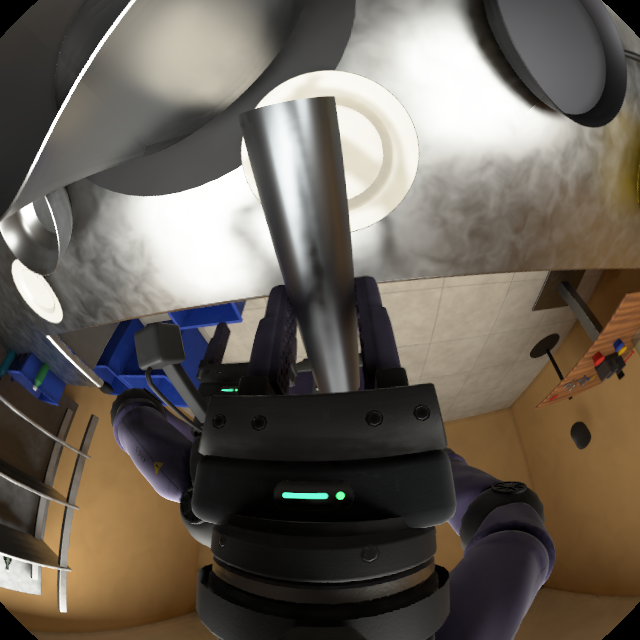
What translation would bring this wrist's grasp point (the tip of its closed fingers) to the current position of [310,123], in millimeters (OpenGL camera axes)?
(-5, 41, 73)

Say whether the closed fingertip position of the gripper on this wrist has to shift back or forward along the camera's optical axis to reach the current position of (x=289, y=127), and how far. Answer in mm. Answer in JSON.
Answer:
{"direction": "back", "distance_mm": 73}

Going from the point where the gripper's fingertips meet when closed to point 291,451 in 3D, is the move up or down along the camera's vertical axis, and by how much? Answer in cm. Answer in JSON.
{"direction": "down", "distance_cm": 4.8}

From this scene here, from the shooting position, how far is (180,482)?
13.6cm

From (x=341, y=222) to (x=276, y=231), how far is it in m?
0.023

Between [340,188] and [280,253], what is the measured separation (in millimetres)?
33

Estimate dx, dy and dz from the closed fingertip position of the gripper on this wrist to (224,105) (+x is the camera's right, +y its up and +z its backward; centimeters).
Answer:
(-10.4, 21.6, -6.4)

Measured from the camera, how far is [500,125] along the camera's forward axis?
0.775 feet

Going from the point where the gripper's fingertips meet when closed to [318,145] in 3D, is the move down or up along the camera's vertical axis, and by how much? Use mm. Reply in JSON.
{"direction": "up", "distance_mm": 37}

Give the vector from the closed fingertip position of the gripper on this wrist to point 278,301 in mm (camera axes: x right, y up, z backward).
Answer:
(-21, -5, 14)

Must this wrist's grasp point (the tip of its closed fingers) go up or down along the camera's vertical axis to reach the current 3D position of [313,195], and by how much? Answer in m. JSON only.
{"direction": "up", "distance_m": 0.024}

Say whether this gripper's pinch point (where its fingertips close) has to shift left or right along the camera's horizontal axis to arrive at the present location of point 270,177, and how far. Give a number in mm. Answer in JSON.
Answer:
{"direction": "left", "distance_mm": 17}

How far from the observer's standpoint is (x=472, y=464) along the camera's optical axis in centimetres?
285.0

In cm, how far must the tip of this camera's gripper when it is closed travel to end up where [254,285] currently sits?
36.7

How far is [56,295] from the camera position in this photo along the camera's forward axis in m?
0.468

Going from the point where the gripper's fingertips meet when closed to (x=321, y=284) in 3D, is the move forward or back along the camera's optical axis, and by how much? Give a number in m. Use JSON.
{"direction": "back", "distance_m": 0.031}

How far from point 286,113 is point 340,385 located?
14.3cm

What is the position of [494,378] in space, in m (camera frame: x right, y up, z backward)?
(2.087, -0.700, -2.530)

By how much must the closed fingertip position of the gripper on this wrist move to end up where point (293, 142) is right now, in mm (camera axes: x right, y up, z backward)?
(-9, 36, 70)

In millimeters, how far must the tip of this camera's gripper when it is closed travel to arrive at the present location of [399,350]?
2084
